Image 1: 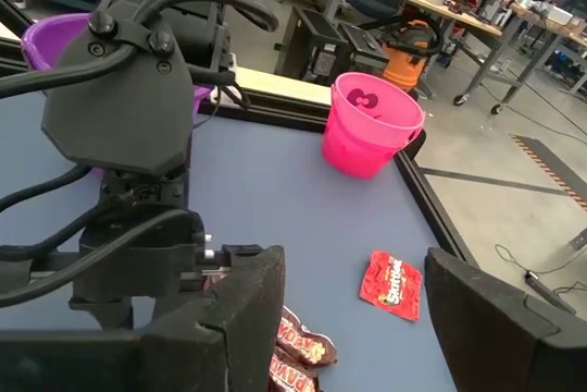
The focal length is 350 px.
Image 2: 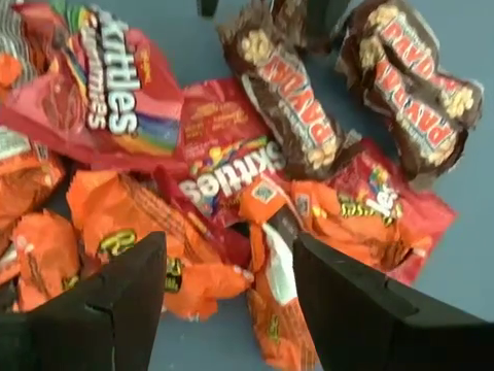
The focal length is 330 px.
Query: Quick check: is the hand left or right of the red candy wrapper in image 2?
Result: right
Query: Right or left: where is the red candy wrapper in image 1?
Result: right
